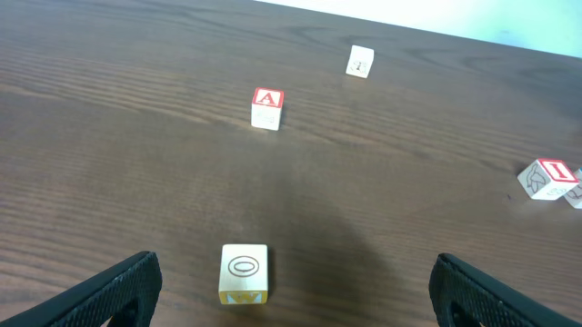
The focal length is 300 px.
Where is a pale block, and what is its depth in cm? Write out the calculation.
Location: (360, 60)
Endpoints: (356, 76), (363, 48)
Size in the image = sqrt((363 - 356)^2 + (76 - 48)^2) = 29 px
Real size ≈ 3.7 cm
Depth = focal length * real size / size in the image = 300 * 3.7 / 29 = 38.3 cm
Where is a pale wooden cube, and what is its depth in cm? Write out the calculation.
Location: (267, 99)
Endpoints: (263, 128), (269, 89)
Size in the image = sqrt((269 - 263)^2 + (128 - 89)^2) = 39 px
Real size ≈ 4.1 cm
Depth = focal length * real size / size in the image = 300 * 4.1 / 39 = 31.5 cm
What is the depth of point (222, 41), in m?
0.426
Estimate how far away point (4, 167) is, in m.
0.245
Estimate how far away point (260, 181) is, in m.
0.271
